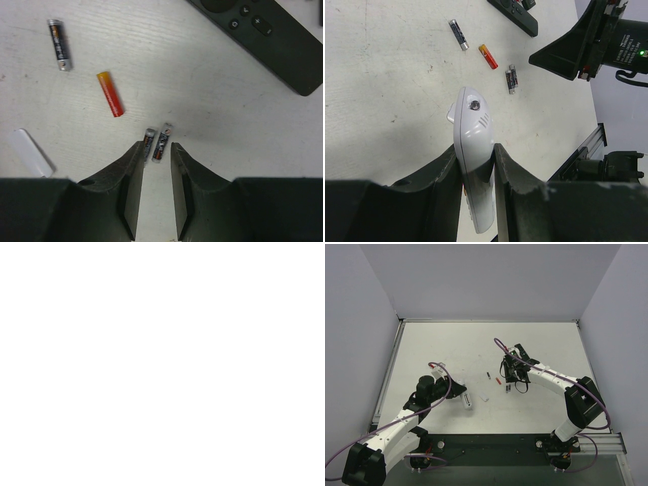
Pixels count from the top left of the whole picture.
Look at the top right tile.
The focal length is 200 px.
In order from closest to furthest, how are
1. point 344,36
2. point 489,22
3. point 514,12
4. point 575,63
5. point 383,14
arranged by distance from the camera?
point 344,36 → point 383,14 → point 575,63 → point 489,22 → point 514,12

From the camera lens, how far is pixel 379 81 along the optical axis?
0.206m

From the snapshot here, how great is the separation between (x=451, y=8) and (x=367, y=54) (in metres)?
0.143

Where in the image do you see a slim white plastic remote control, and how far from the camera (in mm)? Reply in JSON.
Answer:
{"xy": [472, 118], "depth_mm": 102}

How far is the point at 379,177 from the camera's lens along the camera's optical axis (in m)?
0.198

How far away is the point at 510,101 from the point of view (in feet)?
1.188

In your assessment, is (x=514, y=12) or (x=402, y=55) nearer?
(x=402, y=55)

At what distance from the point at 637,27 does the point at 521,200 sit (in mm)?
279

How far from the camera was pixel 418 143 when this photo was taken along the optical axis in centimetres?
23.1

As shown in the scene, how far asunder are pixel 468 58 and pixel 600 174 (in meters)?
0.418

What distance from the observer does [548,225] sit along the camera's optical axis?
0.098 feet

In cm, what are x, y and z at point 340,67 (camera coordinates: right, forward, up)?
(-13.5, 18.2, 5.2)

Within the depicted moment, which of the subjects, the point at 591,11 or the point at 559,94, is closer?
the point at 591,11

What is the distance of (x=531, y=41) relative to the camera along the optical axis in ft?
1.426

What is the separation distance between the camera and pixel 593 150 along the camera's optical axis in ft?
2.171

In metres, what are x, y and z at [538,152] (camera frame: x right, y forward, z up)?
(0.110, 0.416, -0.061)

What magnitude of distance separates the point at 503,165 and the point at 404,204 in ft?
0.188

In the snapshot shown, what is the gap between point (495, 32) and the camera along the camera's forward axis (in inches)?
13.67
